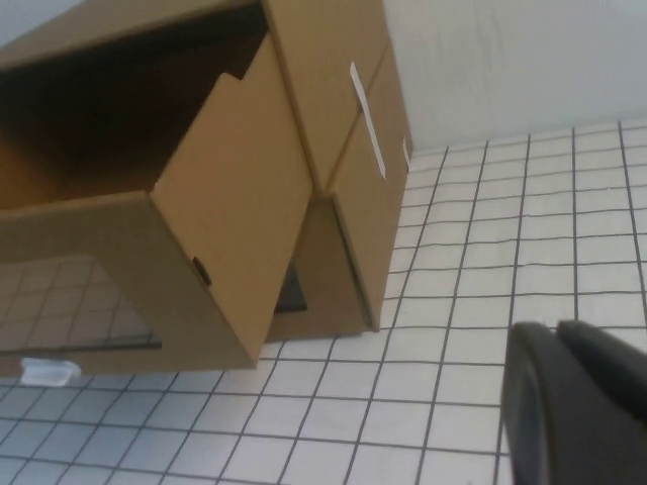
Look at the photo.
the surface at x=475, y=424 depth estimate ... 423 mm.
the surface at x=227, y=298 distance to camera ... 311 mm.
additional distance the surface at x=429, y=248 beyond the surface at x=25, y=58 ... 158 mm.
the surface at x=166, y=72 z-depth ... 598 mm.
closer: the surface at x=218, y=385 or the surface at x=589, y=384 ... The surface at x=589, y=384.
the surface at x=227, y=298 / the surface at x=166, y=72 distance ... 363 mm.
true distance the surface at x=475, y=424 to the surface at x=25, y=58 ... 419 mm.
